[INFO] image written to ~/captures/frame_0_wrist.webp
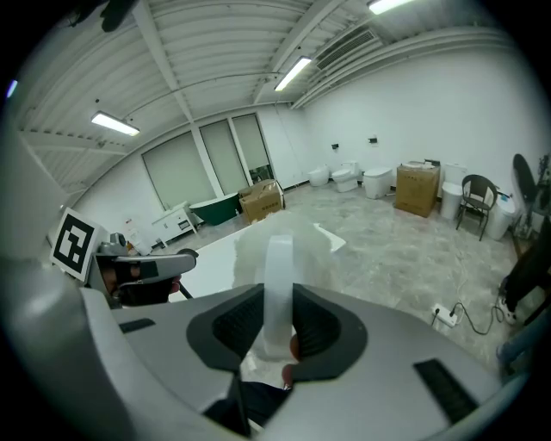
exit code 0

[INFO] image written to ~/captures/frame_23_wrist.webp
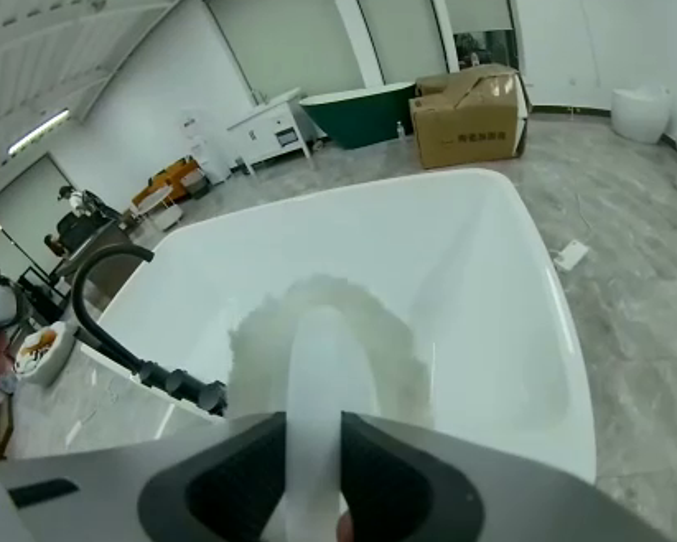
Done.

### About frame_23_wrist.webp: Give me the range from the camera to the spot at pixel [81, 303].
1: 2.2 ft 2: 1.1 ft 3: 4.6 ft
2

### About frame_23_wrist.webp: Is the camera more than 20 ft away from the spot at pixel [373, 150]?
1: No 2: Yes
1

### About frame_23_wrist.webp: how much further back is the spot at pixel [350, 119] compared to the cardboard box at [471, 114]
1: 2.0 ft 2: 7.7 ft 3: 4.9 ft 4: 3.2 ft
4

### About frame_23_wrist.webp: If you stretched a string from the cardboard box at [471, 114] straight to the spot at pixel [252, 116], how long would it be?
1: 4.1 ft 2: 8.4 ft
2

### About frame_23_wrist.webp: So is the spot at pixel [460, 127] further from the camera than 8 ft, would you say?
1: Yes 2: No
2

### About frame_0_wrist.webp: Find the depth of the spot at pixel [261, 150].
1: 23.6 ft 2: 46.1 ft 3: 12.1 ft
3

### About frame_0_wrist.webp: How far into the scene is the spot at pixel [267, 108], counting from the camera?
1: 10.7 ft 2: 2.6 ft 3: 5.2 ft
1

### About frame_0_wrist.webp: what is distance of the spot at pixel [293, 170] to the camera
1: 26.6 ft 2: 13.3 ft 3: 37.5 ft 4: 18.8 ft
2

